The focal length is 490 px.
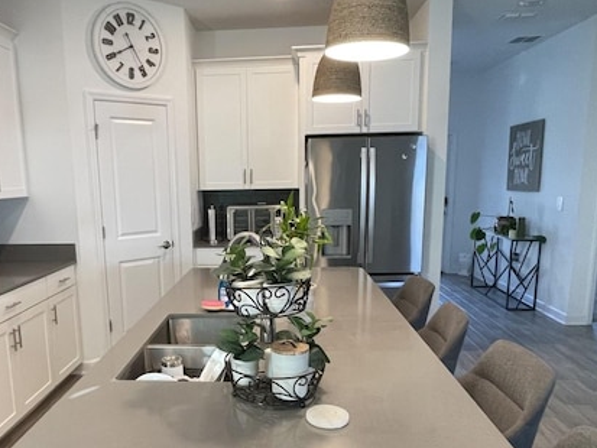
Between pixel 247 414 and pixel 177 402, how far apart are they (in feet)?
0.64

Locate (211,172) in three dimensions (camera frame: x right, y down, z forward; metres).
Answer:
(-0.77, -0.44, 4.29)

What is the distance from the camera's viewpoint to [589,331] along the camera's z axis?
472 centimetres

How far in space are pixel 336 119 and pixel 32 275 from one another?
251 cm

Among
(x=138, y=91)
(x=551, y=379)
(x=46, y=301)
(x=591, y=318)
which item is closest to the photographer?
(x=551, y=379)

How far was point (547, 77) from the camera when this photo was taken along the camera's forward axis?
5.42 metres

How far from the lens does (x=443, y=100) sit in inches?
158

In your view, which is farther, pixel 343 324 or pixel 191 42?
pixel 191 42

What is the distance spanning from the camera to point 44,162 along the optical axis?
340 cm

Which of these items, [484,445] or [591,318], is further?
[591,318]

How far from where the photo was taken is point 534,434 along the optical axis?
1.38 metres

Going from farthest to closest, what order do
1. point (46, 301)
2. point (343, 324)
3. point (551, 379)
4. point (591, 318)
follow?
point (591, 318) > point (46, 301) > point (343, 324) > point (551, 379)

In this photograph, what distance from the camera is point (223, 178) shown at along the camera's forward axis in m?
4.31

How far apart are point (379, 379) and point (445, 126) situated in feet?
9.98

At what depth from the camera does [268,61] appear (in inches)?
166

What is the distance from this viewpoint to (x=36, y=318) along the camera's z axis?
2.82 meters

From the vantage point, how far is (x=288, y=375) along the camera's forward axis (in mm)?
1159

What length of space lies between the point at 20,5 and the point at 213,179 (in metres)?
1.89

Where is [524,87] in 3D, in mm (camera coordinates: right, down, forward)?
(2464, -1492, 5915)

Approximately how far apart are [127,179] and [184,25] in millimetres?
1312

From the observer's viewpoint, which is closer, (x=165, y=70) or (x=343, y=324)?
(x=343, y=324)

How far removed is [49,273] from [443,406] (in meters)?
2.62

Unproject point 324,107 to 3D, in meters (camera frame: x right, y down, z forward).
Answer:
(0.19, -0.91, 4.00)
